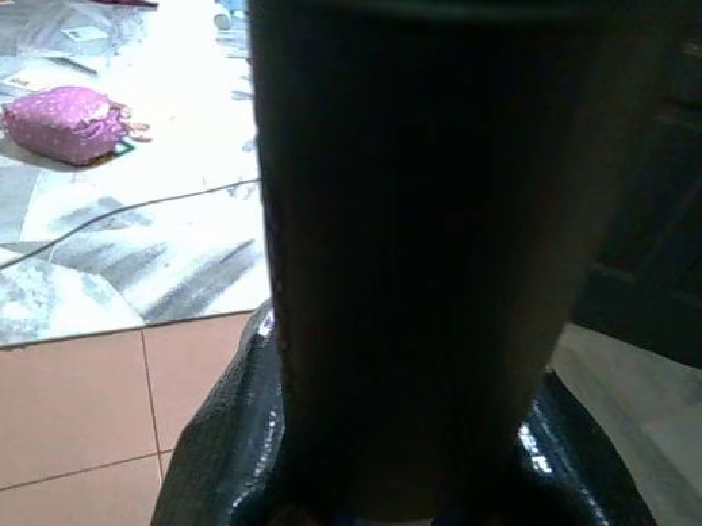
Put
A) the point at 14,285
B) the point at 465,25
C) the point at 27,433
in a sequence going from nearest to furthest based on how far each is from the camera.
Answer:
the point at 465,25, the point at 27,433, the point at 14,285

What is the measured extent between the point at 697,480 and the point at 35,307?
4.151 ft

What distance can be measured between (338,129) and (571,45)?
2.1cm

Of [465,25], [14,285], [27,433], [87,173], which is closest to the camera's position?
[465,25]

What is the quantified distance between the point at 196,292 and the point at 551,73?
1.154 meters

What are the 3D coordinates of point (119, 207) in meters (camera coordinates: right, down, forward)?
(-0.563, -0.136, 1.311)

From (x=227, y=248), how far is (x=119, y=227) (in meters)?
0.259

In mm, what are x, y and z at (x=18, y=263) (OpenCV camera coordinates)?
(-705, 0, 1130)

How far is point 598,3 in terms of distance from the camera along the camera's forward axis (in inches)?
1.84

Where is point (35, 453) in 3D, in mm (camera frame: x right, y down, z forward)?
(-504, 305, 851)

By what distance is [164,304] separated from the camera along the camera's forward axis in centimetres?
110.9

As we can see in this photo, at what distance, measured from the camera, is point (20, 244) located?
1171mm

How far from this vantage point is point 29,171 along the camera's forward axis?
136.3 cm

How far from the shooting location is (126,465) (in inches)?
33.80

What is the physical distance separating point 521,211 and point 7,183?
1539 mm

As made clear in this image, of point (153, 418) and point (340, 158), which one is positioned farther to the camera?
point (153, 418)

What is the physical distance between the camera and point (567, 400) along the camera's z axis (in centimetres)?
7.0

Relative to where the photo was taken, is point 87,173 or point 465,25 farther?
point 87,173

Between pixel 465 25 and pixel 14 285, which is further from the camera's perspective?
pixel 14 285

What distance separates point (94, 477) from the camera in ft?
2.750

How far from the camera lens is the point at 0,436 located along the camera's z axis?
86.1 cm

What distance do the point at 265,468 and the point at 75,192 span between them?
1452mm

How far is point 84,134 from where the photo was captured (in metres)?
1.352
